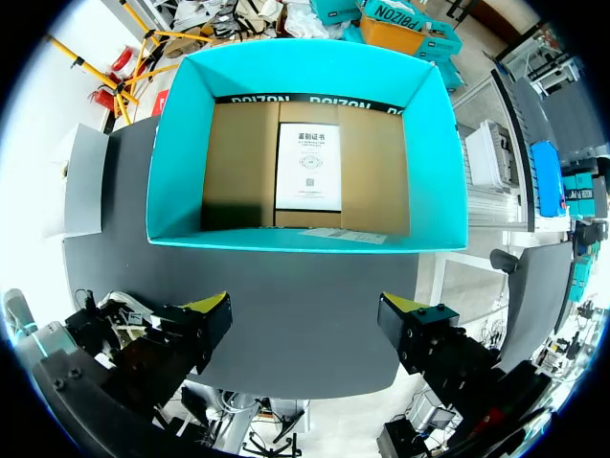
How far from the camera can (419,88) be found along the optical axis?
25.0 cm

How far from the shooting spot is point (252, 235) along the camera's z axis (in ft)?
0.820

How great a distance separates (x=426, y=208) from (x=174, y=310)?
346 millimetres

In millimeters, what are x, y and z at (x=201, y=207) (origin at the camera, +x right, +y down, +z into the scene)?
(-193, -40, 342)

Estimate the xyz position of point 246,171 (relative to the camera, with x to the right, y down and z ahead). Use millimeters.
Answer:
(-106, -104, 345)

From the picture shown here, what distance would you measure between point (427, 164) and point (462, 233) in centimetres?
13.4

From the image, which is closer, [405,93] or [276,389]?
[405,93]

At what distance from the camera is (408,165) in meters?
0.339

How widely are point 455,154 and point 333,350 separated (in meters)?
0.406

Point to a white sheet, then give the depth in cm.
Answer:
(308, 167), 34.7 cm

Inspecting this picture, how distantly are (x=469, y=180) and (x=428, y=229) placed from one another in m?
0.578

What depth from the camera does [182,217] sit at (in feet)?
0.895

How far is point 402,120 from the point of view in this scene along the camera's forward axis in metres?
0.339

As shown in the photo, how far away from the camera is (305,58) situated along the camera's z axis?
0.226 meters

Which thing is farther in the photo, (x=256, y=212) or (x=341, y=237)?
(x=256, y=212)

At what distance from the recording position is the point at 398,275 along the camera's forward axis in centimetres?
35.3

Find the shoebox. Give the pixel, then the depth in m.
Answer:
(181, 162), 0.257 m

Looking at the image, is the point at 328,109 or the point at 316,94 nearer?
the point at 316,94

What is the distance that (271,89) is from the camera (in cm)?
30.1
